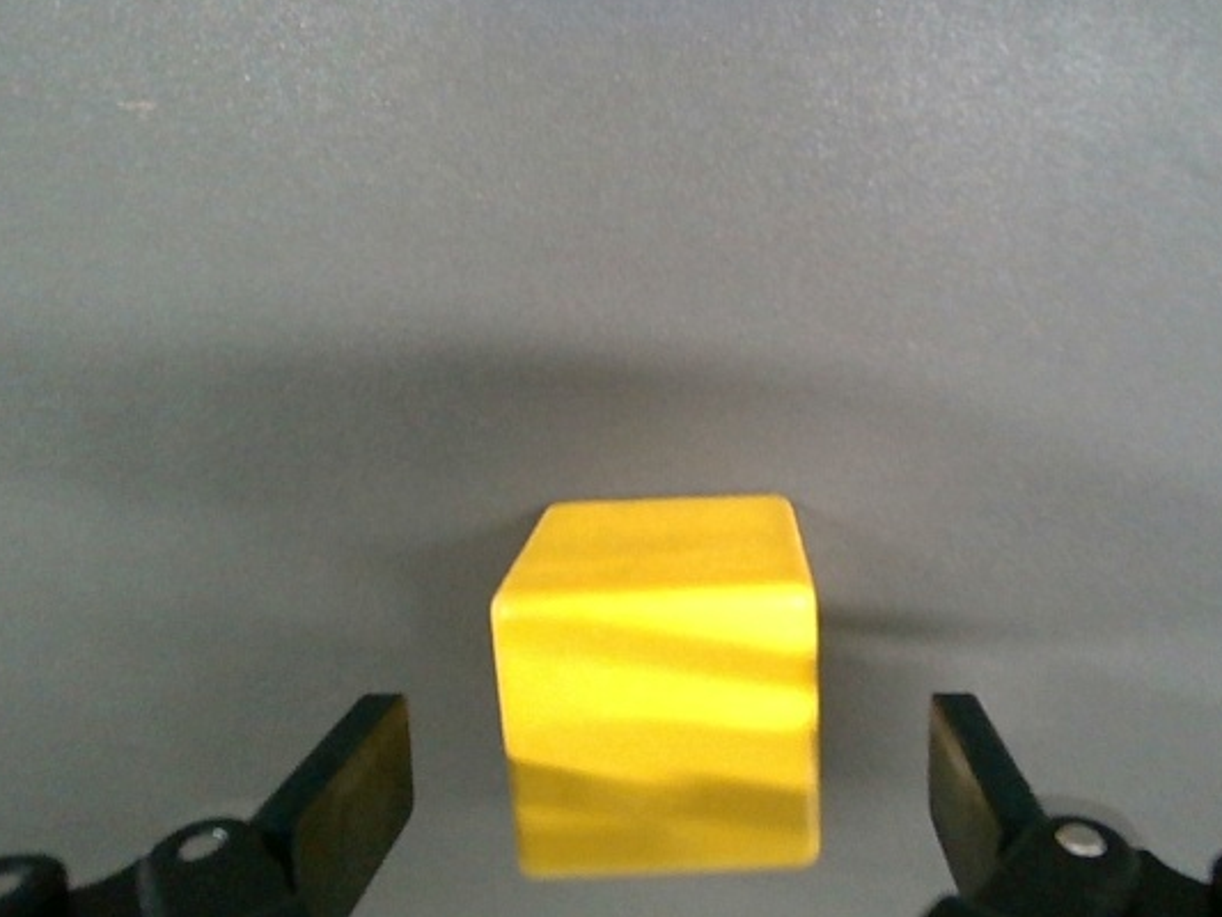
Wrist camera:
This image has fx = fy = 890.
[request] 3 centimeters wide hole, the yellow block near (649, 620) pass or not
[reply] nope
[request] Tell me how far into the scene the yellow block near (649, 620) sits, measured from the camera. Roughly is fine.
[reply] Looking through the camera, the yellow block near (649, 620) is about 13 centimeters away.
